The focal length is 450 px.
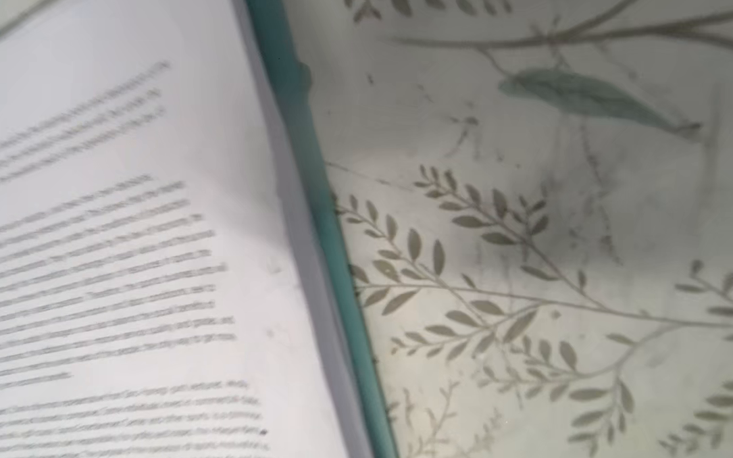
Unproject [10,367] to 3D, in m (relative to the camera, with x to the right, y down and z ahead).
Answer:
(-0.152, 0.056, 0.166)

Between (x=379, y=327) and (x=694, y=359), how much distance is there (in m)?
0.08

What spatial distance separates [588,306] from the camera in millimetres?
135

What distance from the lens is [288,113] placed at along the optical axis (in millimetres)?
136

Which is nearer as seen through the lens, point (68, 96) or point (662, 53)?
point (662, 53)

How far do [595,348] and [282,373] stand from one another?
0.291 feet

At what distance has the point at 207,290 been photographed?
14.6 cm

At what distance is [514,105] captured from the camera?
0.13 metres

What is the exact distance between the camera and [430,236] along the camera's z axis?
0.14 m

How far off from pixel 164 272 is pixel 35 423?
0.324 feet

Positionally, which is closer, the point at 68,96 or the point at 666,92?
the point at 666,92

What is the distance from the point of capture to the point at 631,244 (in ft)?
0.43

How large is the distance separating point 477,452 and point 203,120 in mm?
127

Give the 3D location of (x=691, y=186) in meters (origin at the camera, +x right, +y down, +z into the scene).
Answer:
(0.073, -0.009, 0.127)

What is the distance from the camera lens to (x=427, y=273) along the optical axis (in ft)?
0.46

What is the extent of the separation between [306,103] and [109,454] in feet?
0.50

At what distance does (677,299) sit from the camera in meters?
0.13

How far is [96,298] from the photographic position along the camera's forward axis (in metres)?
0.15

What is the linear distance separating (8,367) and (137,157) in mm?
112

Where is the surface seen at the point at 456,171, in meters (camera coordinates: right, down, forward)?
(0.022, -0.014, 0.133)
